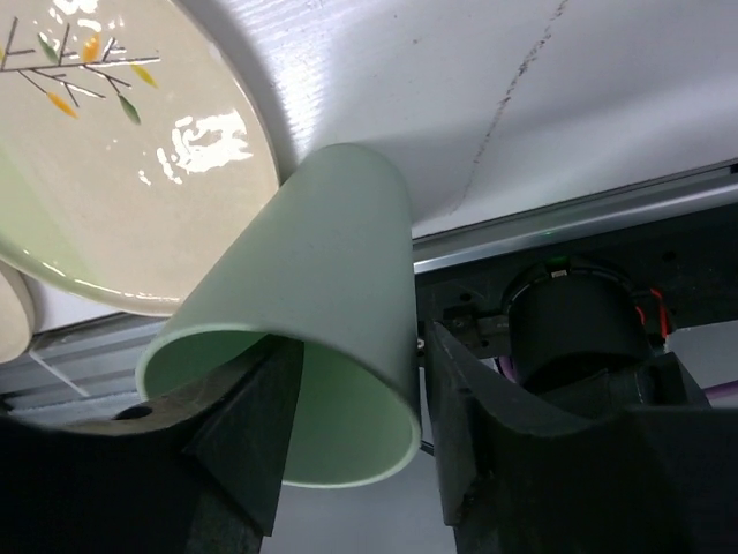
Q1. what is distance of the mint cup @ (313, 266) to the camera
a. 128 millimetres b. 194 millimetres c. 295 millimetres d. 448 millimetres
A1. a

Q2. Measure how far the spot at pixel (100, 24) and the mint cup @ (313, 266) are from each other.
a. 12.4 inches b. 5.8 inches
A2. b

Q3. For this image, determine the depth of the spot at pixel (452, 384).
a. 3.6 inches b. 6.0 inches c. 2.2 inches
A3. a

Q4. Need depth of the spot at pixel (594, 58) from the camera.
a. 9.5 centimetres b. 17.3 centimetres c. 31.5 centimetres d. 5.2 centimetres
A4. b

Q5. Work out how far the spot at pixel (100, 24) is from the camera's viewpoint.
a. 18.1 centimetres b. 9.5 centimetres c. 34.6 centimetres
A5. a

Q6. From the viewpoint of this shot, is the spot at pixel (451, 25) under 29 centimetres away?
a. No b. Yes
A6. b

